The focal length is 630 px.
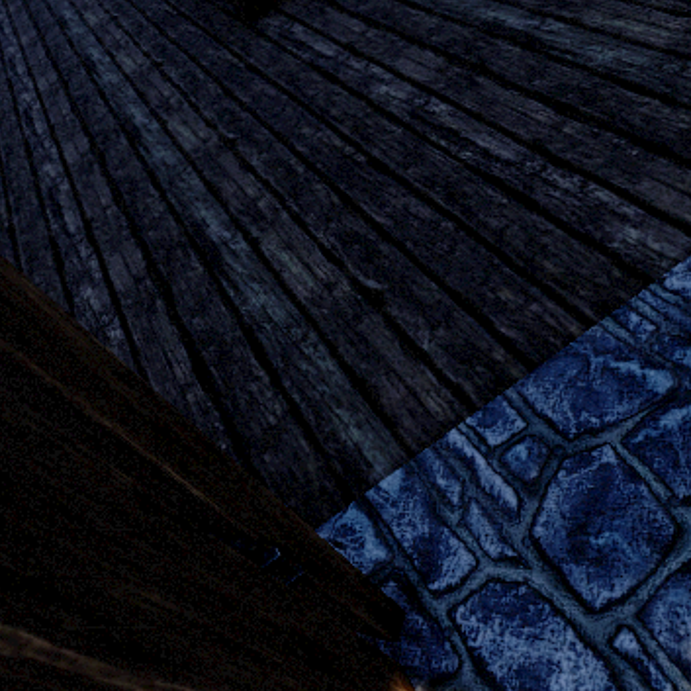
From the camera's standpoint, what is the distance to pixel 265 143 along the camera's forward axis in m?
3.94

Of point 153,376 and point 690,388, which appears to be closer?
point 690,388

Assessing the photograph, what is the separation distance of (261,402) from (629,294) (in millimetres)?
1422

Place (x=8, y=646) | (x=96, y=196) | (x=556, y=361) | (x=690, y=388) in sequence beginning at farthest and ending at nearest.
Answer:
(x=96, y=196), (x=556, y=361), (x=690, y=388), (x=8, y=646)

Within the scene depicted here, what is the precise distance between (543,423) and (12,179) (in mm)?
4916

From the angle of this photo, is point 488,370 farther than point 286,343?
No

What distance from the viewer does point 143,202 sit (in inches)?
162

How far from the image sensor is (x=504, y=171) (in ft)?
9.20

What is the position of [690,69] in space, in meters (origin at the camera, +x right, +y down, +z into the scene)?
(1.49, -1.17, 2.71)

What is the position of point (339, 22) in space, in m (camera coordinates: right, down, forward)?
(0.00, -2.17, 4.64)

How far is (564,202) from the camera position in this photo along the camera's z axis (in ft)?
8.22

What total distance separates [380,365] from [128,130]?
353cm

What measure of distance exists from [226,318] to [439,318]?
1.07m

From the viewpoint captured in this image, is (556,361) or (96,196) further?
(96,196)

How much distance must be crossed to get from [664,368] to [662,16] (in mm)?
2105

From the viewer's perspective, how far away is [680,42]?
9.39ft

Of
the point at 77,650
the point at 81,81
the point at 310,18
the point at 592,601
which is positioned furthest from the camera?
the point at 81,81

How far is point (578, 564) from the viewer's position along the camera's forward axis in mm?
1554

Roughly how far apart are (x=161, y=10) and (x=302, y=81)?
314 cm

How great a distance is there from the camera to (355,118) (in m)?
3.68

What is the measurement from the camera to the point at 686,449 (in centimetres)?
163

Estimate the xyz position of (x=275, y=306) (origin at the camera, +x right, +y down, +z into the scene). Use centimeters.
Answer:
(-30, -15, 288)

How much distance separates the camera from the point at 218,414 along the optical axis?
8.48ft
